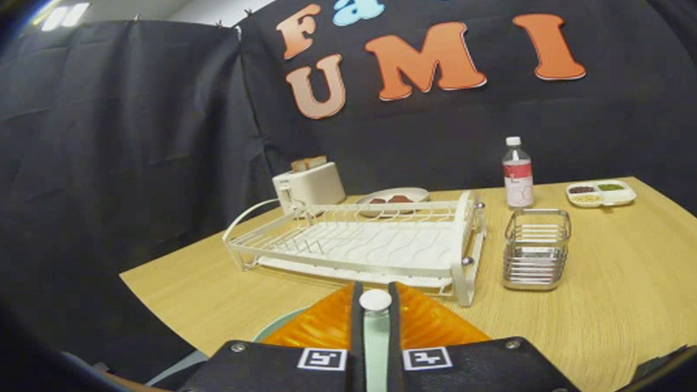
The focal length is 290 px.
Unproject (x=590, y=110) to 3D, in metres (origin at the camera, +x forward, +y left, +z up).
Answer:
(0.529, -0.647, 0.261)

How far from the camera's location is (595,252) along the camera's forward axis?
297 mm

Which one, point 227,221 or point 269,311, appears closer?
point 269,311

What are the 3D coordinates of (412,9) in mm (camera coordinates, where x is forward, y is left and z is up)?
(693, -188, 668)

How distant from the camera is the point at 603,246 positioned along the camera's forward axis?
30.2 centimetres

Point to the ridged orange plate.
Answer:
[429,324]

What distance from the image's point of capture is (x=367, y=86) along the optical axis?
2.860 feet

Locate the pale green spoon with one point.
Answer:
(375, 340)

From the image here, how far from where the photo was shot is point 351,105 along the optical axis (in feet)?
3.034

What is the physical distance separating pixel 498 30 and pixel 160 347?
175.7cm

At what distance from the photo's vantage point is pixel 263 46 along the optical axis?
106.2cm

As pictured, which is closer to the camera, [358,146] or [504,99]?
[504,99]

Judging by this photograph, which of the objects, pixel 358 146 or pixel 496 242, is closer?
pixel 496 242

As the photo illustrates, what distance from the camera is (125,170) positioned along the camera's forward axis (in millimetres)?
825

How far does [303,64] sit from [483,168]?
78.8 centimetres

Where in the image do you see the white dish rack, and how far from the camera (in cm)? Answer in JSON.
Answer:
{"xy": [359, 244], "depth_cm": 53.4}

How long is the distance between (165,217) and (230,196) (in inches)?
12.36

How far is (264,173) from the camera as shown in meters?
1.203

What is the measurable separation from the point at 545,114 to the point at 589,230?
42.1 cm

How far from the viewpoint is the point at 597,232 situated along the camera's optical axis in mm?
344
